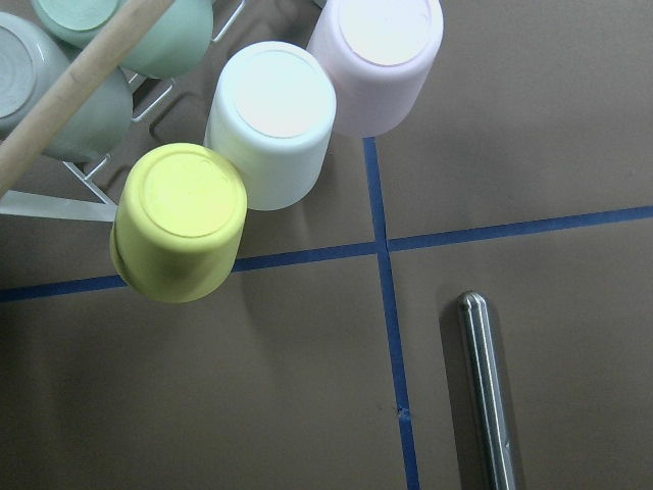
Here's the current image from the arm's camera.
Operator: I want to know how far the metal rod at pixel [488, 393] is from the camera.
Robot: 0.361 meters
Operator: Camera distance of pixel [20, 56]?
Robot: 0.221 meters
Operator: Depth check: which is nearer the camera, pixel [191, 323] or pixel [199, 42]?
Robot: Pixel [199, 42]
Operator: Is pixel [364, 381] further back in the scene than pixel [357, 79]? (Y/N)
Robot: Y
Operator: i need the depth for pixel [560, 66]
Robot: 0.375 meters
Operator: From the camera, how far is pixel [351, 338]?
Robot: 0.376 meters
